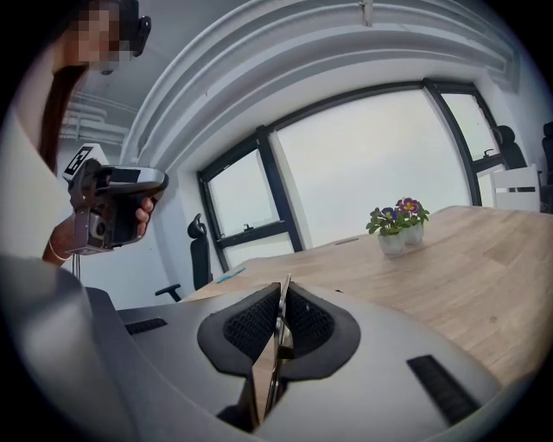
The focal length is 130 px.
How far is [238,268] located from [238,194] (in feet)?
2.529

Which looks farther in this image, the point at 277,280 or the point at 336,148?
the point at 336,148

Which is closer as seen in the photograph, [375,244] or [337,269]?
[337,269]

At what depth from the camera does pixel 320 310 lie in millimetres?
69

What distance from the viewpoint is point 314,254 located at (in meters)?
0.599

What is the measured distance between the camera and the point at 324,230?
103.1 cm

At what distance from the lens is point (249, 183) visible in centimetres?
118.6

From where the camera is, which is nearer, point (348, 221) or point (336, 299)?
point (336, 299)

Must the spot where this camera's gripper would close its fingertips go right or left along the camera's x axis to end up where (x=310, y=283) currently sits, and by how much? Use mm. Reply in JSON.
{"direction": "right", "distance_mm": 92}

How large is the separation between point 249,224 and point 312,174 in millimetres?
742

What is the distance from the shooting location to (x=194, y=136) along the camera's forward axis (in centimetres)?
100.1

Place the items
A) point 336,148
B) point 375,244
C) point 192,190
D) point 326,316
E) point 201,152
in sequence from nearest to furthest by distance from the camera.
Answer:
point 326,316 → point 375,244 → point 336,148 → point 201,152 → point 192,190

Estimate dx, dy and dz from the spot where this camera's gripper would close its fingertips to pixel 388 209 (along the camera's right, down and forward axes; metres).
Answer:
(0.324, -0.084, 0.217)

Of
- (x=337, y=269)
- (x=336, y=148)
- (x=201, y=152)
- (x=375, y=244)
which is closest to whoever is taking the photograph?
(x=337, y=269)

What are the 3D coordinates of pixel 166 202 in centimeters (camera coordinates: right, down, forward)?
(-141.0, -21.3, 128.3)

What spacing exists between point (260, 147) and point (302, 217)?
2.300 ft

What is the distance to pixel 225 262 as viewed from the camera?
4.461 ft

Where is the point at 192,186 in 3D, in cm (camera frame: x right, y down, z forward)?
(-98.8, -37.4, 125.5)

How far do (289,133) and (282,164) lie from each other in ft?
0.976

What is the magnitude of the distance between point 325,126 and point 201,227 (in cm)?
129.1

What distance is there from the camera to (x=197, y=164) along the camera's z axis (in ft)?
3.977

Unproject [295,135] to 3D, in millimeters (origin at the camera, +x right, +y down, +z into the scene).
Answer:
(117, -735, 1011)

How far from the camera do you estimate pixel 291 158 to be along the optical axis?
1049 mm

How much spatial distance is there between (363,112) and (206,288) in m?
1.610

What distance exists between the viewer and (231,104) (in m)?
0.817

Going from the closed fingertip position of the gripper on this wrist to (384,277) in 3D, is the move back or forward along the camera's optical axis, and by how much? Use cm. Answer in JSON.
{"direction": "forward", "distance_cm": 14.4}

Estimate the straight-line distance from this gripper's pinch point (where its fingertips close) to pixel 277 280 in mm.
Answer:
380
